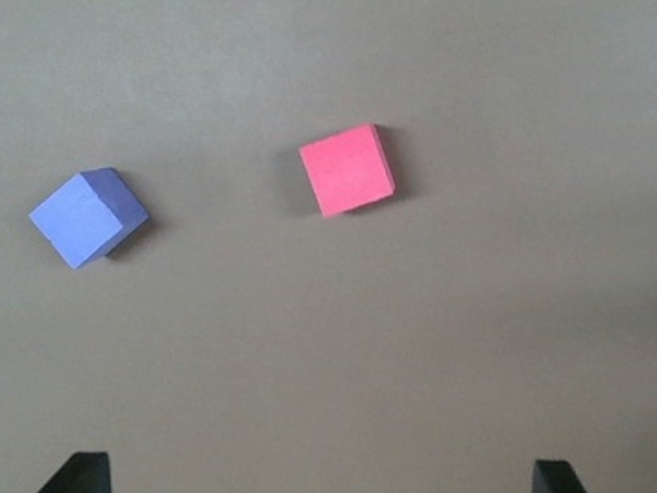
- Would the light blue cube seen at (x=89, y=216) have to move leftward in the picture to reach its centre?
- no
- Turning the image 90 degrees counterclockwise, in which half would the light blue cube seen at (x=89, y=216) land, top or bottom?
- bottom
